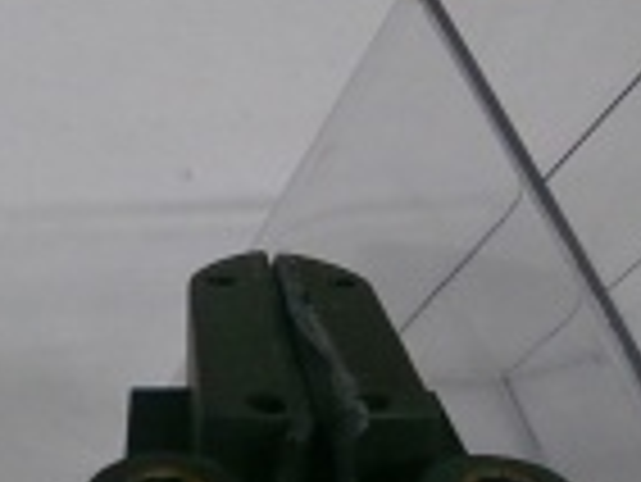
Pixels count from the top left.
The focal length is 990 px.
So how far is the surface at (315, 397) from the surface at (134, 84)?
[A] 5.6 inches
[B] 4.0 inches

A

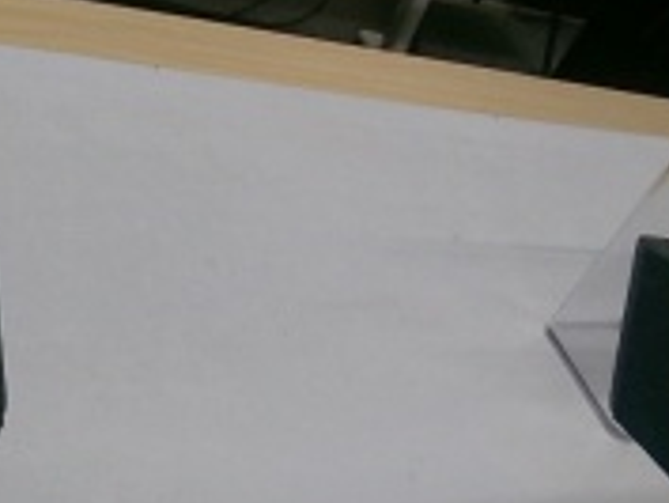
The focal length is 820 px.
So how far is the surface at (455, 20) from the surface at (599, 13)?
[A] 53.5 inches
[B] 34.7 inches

B

